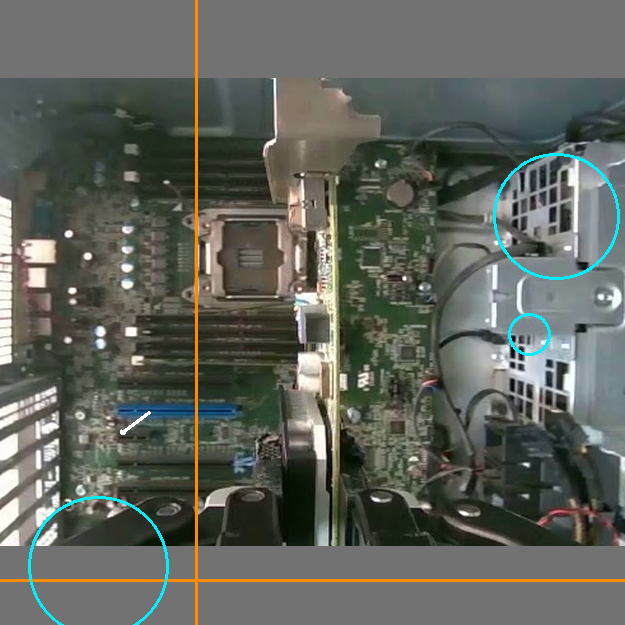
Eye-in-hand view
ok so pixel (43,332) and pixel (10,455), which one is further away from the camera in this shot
Pixel (43,332).

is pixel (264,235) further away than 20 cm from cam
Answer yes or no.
Yes.

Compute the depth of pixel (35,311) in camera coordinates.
35.3 cm.

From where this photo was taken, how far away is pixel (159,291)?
37.0 cm.

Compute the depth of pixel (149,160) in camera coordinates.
36.6 cm.

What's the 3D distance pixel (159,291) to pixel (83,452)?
13.8 cm.

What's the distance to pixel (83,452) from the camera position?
37.5 cm.

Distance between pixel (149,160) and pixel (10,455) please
22.3 cm.

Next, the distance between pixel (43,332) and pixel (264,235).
17.7 cm.

